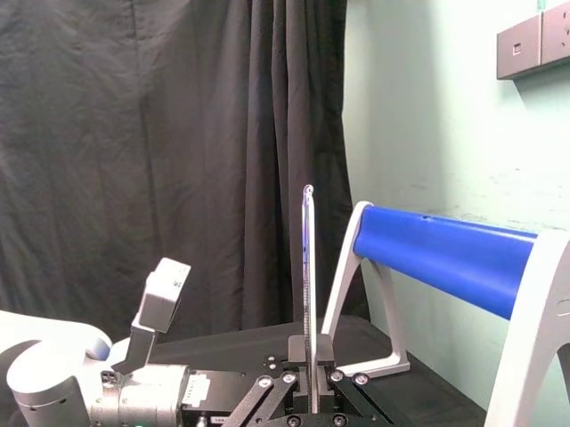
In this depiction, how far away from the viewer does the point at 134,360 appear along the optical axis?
0.290 m

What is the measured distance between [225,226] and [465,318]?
0.723 meters

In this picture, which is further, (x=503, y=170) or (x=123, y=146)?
(x=123, y=146)

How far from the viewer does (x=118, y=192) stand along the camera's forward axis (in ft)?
3.892

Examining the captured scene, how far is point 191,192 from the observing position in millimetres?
1164

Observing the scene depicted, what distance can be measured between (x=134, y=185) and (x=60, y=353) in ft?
3.097

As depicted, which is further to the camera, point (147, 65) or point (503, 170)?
point (147, 65)

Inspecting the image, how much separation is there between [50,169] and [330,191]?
3.145 ft

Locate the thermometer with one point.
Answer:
(309, 268)

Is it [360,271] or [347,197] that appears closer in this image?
[347,197]

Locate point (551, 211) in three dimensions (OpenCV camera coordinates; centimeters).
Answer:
(46.5, -1.4, 61.4)

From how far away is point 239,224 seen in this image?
1106 millimetres

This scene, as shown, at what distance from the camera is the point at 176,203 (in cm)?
117.3

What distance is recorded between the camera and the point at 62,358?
0.315 meters

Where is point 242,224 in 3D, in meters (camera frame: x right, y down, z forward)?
(-0.144, 0.017, 1.105)

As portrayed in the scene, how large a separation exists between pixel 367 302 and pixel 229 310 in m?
0.457

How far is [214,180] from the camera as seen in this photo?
1139mm

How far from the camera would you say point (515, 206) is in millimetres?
682
